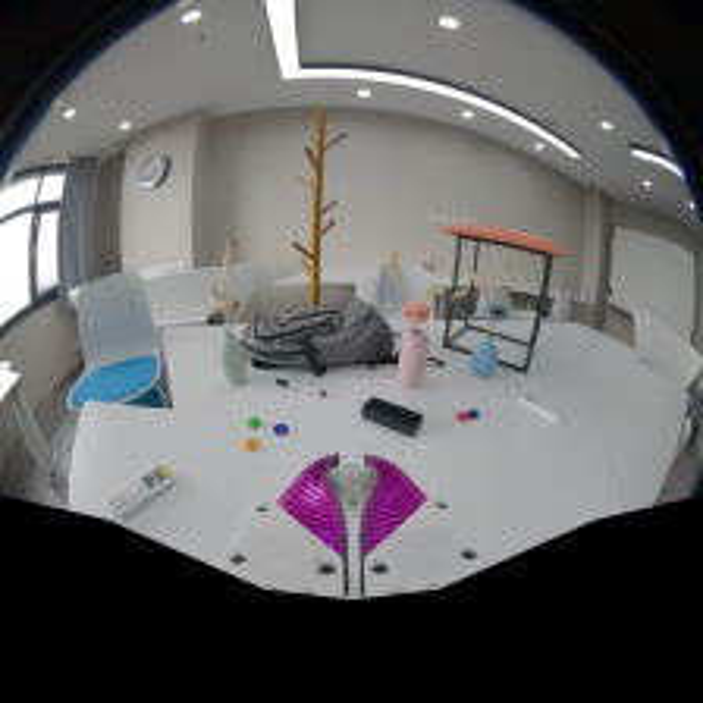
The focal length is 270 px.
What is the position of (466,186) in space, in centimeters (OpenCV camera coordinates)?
(129.4, -185.4, 250.6)

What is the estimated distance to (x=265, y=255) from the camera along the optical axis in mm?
2603

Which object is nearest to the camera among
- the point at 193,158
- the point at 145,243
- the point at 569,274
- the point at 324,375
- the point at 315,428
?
the point at 315,428

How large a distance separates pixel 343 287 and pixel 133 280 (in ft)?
6.917

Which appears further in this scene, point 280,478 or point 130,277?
point 130,277

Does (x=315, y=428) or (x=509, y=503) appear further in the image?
(x=315, y=428)

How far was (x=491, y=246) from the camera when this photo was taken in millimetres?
2812

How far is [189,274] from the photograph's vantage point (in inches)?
55.94

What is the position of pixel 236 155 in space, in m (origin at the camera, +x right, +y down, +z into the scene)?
(-1.192, -2.024, 2.108)

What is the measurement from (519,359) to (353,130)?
2724mm

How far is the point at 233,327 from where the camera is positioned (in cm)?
113.1

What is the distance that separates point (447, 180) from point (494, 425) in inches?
113.10

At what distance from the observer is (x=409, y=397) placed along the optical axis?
2.323 ft

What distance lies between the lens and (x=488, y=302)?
7.891 ft

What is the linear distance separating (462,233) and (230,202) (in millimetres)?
2496

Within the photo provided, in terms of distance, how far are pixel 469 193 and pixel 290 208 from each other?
1.987 m

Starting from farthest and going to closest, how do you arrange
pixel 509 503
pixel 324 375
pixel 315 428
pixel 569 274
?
pixel 569 274, pixel 324 375, pixel 315 428, pixel 509 503

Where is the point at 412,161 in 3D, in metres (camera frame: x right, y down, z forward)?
(0.649, -2.014, 2.367)

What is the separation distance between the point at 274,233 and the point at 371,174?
118.0 centimetres

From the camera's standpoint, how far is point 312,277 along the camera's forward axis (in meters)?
1.317

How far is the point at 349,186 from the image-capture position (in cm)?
244.5

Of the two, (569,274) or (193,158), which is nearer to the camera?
(193,158)

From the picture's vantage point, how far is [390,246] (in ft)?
8.982
